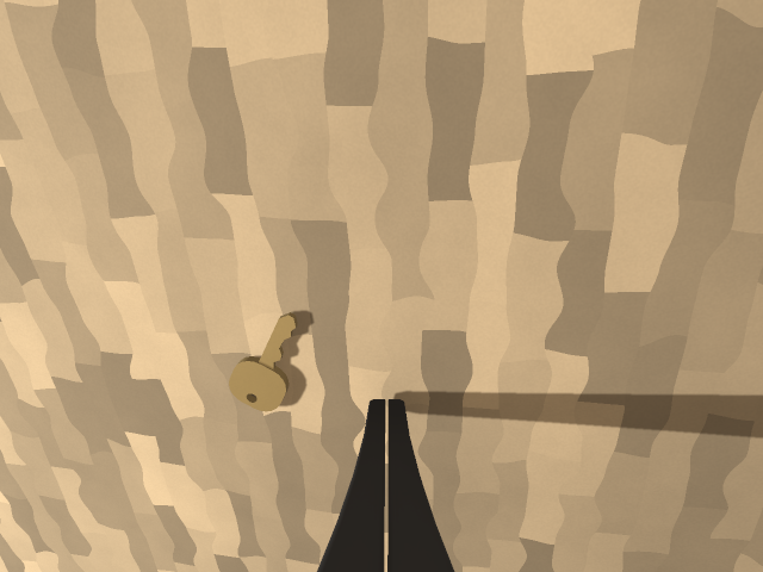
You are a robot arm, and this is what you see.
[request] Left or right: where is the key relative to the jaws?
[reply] left
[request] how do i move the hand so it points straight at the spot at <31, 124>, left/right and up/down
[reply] left: 10.5 centimetres and up: 8.5 centimetres
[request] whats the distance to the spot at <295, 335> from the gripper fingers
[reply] 3.9 centimetres
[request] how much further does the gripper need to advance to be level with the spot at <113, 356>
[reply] 1.9 centimetres
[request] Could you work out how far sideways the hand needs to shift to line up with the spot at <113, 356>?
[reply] left: 10.1 centimetres
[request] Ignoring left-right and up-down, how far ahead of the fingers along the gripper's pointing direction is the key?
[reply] 0.7 centimetres
